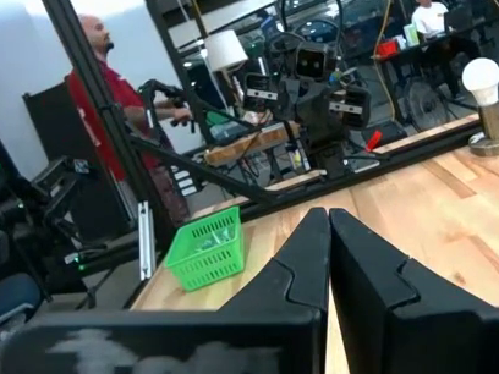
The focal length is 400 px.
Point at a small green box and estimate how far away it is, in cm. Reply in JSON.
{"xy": [206, 257], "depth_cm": 56.4}
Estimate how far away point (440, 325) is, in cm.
4.6
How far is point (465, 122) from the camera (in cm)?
84.5
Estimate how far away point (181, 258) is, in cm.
62.1
